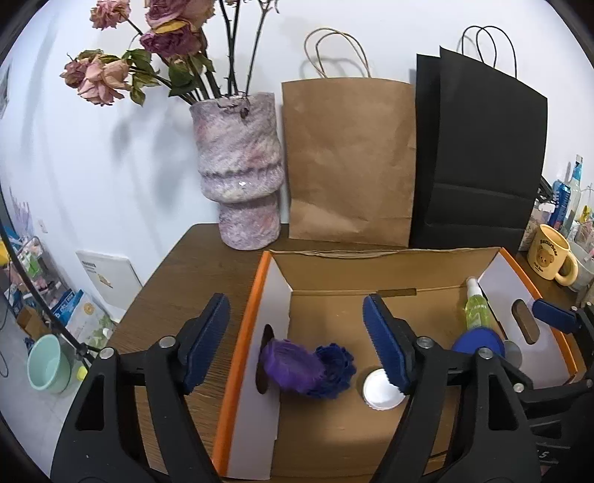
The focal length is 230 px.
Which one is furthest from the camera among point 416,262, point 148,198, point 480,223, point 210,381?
point 148,198

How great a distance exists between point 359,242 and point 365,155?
139 millimetres

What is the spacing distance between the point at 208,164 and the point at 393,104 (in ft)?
0.901

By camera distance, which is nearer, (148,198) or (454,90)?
(454,90)

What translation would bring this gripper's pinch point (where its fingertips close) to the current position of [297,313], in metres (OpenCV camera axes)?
(0.003, 0.057, 0.126)

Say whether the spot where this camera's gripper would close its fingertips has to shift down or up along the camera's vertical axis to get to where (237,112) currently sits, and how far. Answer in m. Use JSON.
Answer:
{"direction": "up", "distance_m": 0.184}

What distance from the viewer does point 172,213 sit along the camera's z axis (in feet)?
1.578

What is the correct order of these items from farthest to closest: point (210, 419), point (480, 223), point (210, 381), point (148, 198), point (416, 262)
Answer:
point (148, 198), point (480, 223), point (416, 262), point (210, 381), point (210, 419)

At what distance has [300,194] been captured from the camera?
0.371 meters

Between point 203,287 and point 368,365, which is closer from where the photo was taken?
point 368,365

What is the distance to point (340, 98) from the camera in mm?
280

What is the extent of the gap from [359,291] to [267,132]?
239 mm

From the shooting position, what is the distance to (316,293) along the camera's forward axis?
27.9cm

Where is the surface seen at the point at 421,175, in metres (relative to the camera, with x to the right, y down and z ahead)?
(0.190, -0.090, 0.298)

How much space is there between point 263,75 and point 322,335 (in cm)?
39.0

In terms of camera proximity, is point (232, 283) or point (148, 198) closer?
point (232, 283)

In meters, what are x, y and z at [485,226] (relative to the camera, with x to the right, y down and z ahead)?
(0.318, -0.015, 0.284)

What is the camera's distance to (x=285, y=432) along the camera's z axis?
140 mm

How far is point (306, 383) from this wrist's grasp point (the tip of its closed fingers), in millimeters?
87

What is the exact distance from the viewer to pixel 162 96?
33.8cm

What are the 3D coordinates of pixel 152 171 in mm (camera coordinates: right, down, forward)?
(-322, -144, 428)

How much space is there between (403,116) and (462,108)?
3.66 inches

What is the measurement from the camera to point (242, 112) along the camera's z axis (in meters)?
0.242

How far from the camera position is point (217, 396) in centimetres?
17.0

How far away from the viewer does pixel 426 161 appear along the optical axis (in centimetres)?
28.1

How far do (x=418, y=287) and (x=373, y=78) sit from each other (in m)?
0.296

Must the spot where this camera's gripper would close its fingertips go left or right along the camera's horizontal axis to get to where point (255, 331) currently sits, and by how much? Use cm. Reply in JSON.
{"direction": "left", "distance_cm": 3.2}
